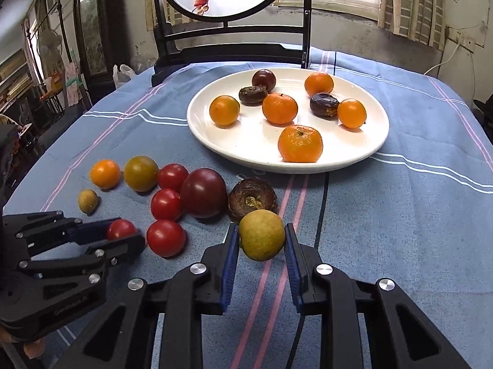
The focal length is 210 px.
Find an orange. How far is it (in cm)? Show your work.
Position in the image: (299, 142)
Opposite edges: (278, 143), (322, 143)
Size in the image = 322 - 278 = 44 px
Real size ≈ 4.2 cm
Distance from the camera = focal length × real size / size in the image = 210 × 4.2 / 44 = 20.0 cm
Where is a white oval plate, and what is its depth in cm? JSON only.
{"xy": [248, 142], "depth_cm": 23.3}
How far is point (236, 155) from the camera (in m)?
0.18
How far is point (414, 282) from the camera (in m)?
0.12
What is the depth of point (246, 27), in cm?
34.7
